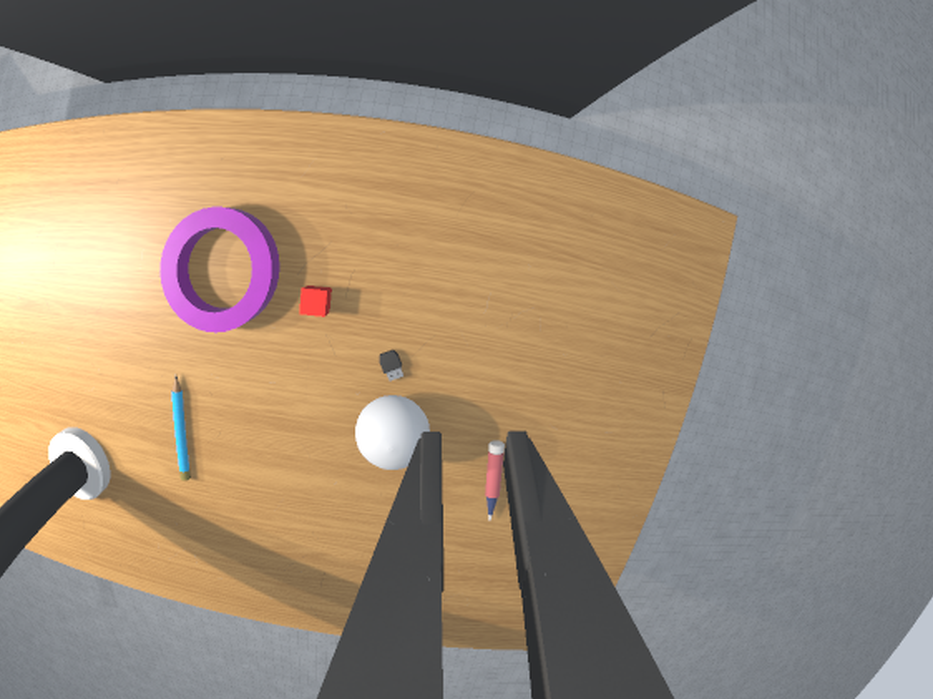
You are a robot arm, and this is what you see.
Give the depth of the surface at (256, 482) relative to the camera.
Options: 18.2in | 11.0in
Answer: 18.2in
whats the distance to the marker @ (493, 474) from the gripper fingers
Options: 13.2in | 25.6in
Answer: 13.2in
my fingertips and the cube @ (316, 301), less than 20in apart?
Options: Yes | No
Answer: Yes
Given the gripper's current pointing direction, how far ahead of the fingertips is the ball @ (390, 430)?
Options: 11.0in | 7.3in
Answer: 7.3in
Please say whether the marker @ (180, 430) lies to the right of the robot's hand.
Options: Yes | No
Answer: No
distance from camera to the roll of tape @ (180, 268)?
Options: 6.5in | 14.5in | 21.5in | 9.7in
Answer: 14.5in
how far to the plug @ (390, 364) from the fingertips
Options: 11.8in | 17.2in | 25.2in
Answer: 11.8in
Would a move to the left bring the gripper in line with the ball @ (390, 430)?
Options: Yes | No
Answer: Yes
